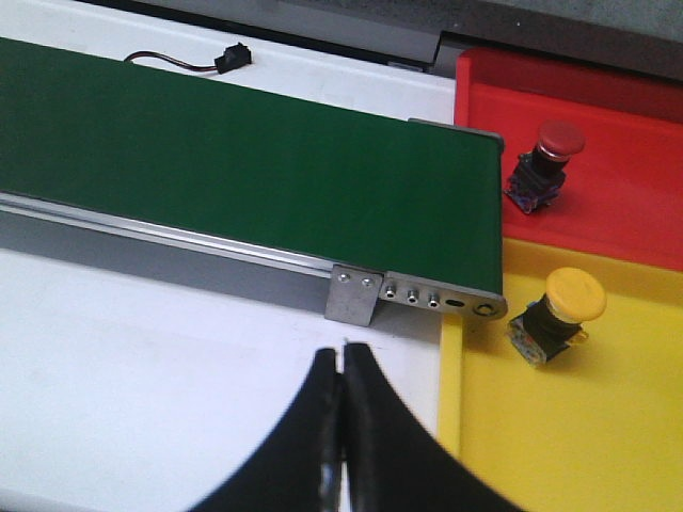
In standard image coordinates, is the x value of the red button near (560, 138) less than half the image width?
no
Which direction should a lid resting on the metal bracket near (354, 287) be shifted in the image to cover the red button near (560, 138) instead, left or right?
right
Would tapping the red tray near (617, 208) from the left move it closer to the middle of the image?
no
